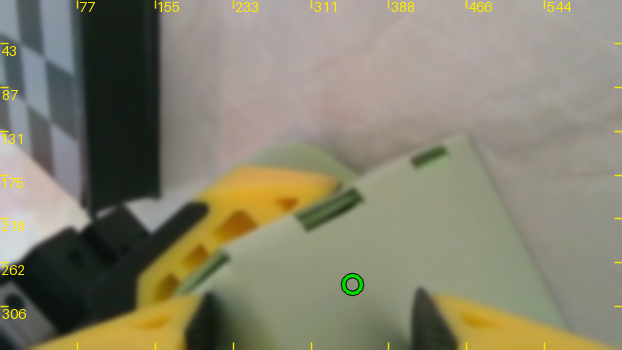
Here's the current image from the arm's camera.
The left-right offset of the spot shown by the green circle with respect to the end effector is 7 mm to the right.
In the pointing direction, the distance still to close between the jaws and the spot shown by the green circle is 9 mm.
